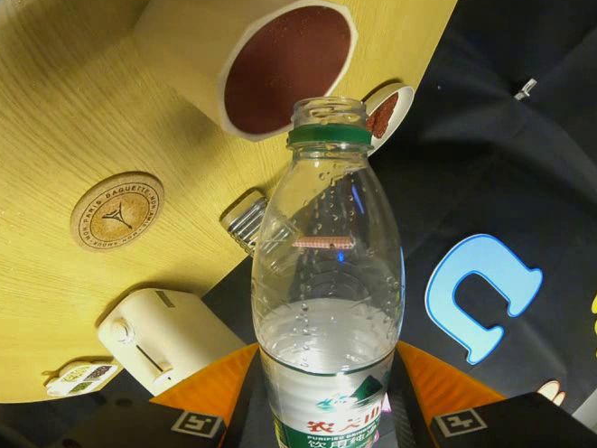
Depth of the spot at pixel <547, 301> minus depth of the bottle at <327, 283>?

18.9 inches

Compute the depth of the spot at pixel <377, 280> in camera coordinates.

3.8 inches

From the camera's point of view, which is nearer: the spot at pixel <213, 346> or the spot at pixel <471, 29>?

the spot at pixel <213, 346>

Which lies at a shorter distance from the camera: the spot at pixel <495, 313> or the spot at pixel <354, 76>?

the spot at pixel <354, 76>

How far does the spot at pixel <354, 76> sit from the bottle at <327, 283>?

16.4 inches

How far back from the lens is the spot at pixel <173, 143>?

10.2 inches

